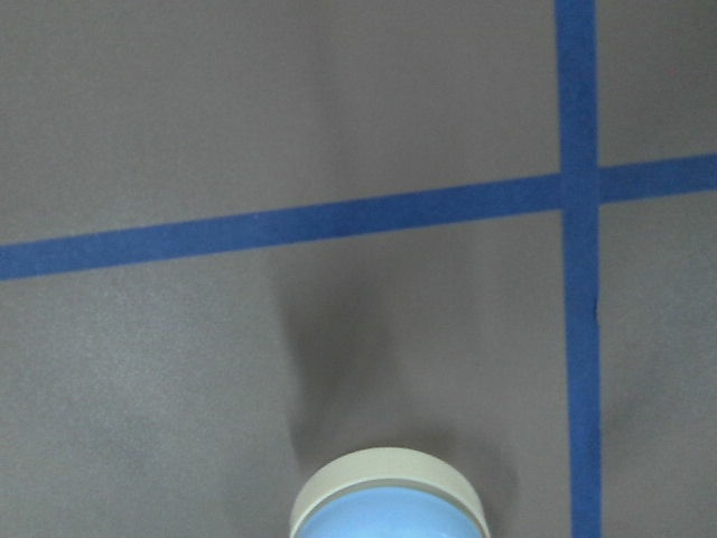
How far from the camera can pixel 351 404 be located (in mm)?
177

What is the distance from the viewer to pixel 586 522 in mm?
190

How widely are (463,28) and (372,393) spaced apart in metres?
0.115

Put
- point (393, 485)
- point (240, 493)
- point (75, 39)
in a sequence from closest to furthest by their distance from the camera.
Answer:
1. point (75, 39)
2. point (393, 485)
3. point (240, 493)

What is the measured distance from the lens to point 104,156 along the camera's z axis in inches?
5.88

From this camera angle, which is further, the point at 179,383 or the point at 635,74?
the point at 179,383

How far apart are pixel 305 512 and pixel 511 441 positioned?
0.242 feet

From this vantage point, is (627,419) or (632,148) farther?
(627,419)

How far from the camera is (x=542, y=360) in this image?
17.2 cm

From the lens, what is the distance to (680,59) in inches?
5.58

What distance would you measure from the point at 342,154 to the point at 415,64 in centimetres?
3.1

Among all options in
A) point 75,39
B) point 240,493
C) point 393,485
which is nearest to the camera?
point 75,39

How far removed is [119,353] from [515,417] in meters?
0.134

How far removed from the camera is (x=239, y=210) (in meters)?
0.156

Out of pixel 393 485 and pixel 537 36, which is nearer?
pixel 537 36

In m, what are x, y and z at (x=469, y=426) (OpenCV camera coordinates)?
(0.038, 0.053, 0.178)

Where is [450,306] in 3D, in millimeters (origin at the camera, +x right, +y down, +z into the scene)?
(30, 11, 166)

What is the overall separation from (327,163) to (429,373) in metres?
0.077

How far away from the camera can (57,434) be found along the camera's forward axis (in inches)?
6.99

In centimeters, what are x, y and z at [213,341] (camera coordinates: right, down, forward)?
(-4.7, 2.3, 16.9)

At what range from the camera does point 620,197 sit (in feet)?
0.507

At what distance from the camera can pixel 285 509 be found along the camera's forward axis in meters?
0.188

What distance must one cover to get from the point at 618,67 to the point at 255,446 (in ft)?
0.536
